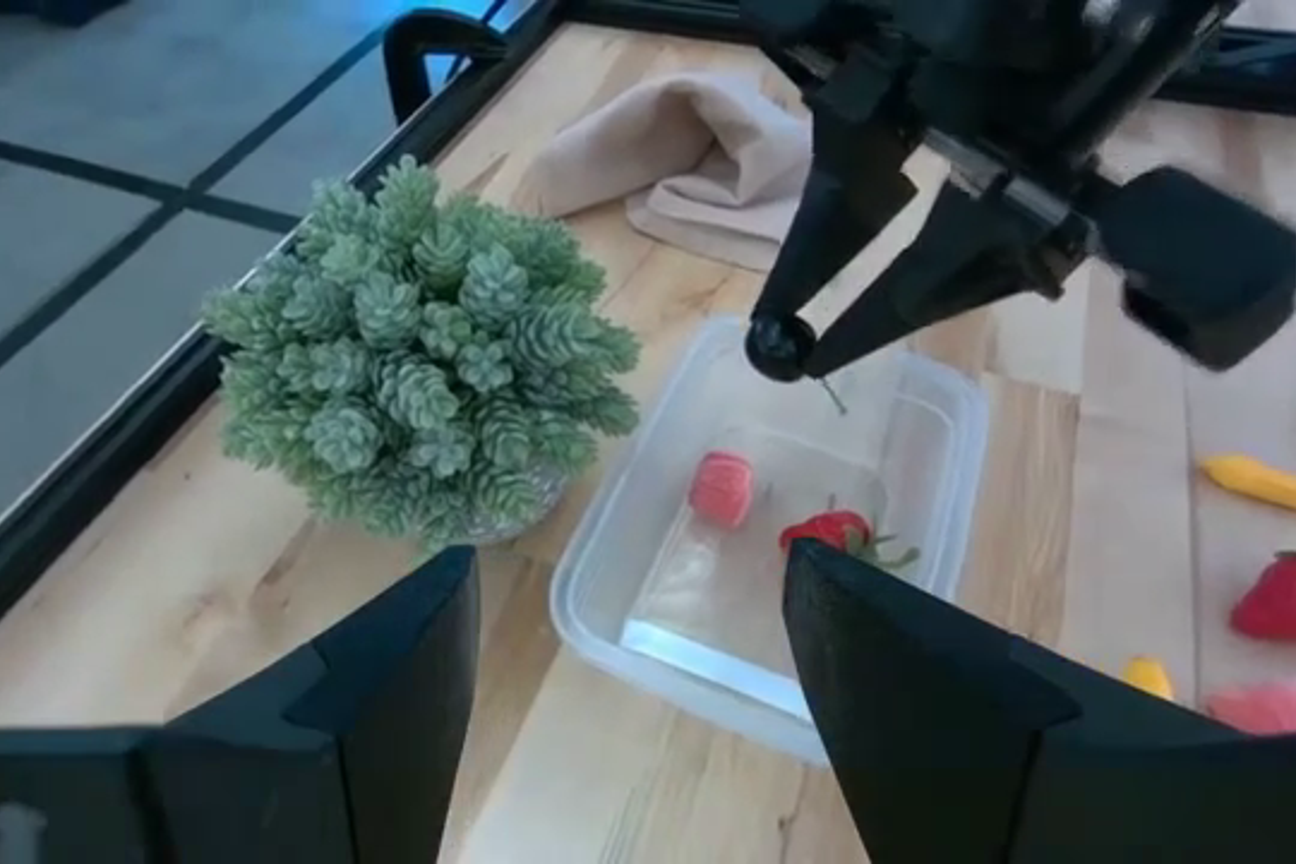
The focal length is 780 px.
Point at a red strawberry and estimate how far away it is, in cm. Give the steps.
Position in the image: (1275, 610)
Endpoints: (1273, 562), (1273, 639)
Size in pixels = 639 − 562 = 77 px
Actual size ≈ 2.8 cm
Depth = focal length × actual size / size in pixels = 780 × 2.8 / 77 = 28.4 cm
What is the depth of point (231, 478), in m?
0.372
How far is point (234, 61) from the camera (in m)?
2.626
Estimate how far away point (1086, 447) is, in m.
0.348
